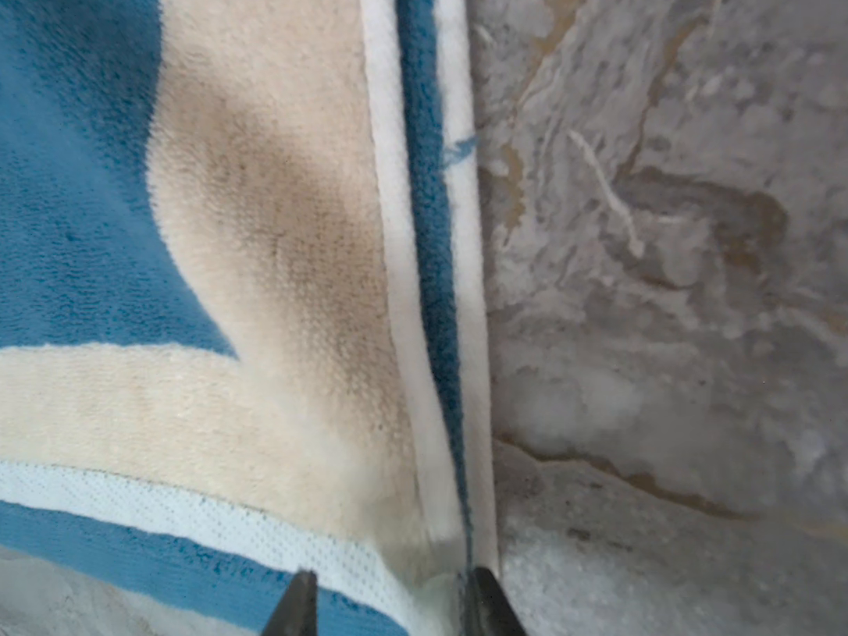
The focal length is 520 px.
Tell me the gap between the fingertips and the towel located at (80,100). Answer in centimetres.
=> about 10.4 centimetres
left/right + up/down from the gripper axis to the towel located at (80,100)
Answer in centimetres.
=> 5.7 centimetres left; 7.5 centimetres up
